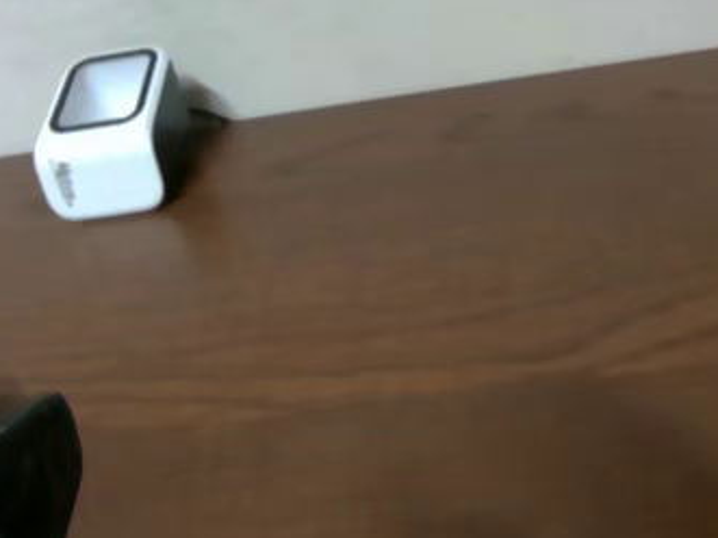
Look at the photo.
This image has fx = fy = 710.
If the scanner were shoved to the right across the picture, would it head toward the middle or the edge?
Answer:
the middle
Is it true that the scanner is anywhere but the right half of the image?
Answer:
yes
